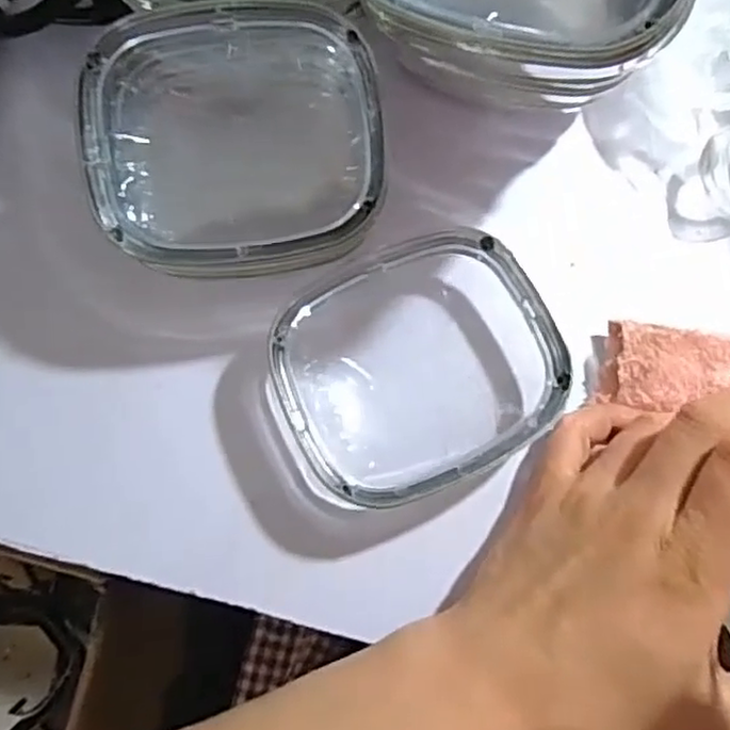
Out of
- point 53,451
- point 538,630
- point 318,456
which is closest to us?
point 538,630

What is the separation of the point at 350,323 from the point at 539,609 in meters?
0.14

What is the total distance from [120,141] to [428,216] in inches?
5.75

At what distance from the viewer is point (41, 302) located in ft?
1.07

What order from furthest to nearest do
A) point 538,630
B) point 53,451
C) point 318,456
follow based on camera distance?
point 53,451
point 318,456
point 538,630

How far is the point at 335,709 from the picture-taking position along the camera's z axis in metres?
0.25

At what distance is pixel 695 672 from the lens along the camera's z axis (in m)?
0.24

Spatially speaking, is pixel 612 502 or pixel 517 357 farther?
pixel 517 357

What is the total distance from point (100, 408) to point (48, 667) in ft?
1.51

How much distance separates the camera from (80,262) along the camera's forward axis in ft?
1.08

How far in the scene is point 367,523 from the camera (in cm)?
31.3

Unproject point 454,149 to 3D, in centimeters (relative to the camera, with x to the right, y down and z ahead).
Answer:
(4.7, -11.3, 35.8)

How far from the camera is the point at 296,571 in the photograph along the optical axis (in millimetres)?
308

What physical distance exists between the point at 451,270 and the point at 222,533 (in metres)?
0.15

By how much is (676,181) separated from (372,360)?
7.07 inches

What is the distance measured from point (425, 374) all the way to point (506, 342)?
4.1 centimetres

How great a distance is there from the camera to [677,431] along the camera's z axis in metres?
0.27

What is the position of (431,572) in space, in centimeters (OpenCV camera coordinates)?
(2.8, 8.4, 30.8)

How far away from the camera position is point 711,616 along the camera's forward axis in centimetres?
24.4

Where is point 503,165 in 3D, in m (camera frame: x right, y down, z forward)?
(0.071, -0.103, 0.352)

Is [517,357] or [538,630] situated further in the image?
[517,357]

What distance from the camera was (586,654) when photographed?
0.25 metres
